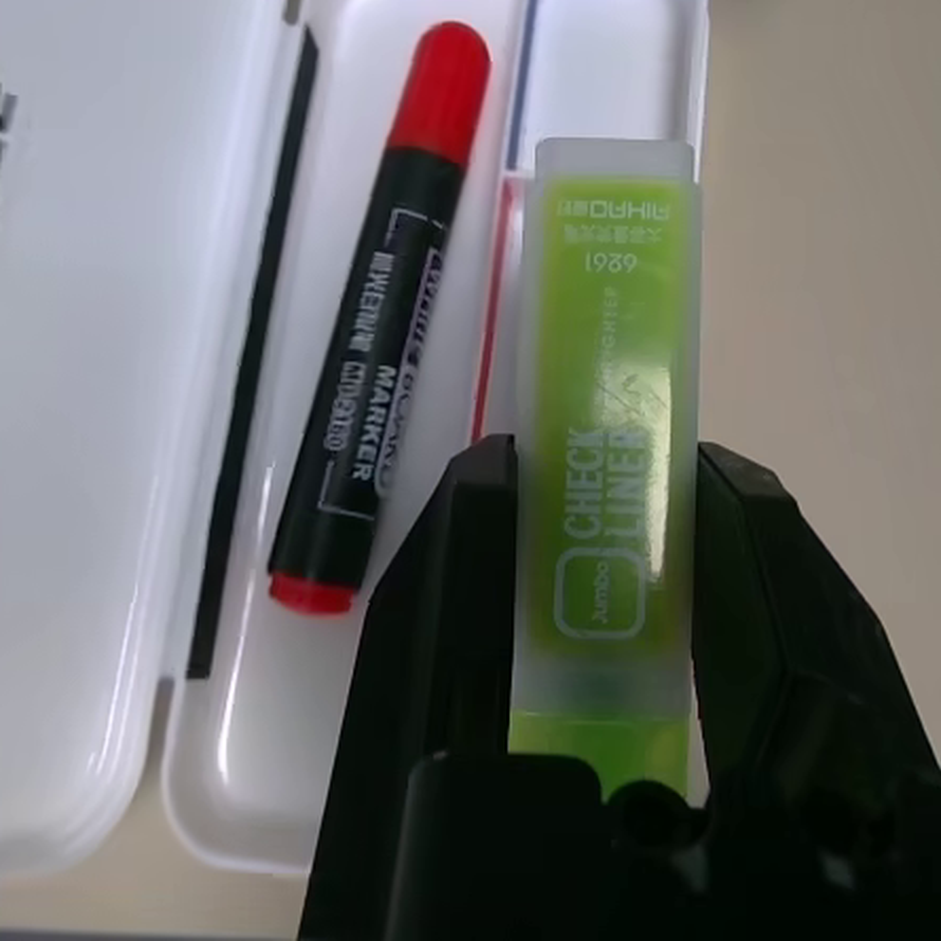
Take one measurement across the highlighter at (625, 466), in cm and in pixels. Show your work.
True size ≈ 2.2 cm
Endpoints: (521, 464), (694, 468)
Size in the image = √((694 - 521)² + (468 - 464)²) = 173 px
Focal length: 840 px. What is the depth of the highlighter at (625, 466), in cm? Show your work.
Distance = focal length × true size / size in the image = 840 × 2.2 / 173 = 10.7 cm
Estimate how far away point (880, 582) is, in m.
0.159
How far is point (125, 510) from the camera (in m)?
0.153
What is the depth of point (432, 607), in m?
0.081
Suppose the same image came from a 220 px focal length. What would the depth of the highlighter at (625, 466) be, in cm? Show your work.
Distance = focal length × true size / size in the image = 220 × 2.2 / 173 = 2.8 cm
